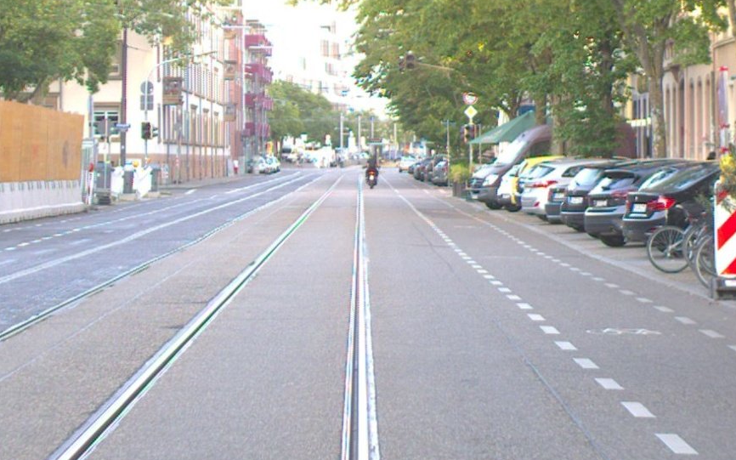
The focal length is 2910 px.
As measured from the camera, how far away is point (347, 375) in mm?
19929

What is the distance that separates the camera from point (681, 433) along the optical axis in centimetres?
1627

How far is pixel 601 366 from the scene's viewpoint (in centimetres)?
2134

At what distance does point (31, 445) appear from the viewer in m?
15.4

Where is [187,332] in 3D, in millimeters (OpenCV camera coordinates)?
(-1547, 866, 24988)

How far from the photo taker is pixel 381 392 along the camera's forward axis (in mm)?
19388

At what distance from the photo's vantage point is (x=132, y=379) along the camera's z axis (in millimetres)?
19805

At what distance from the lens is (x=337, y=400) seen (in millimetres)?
18080

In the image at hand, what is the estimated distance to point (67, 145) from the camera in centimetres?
7899

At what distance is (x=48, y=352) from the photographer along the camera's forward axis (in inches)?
886
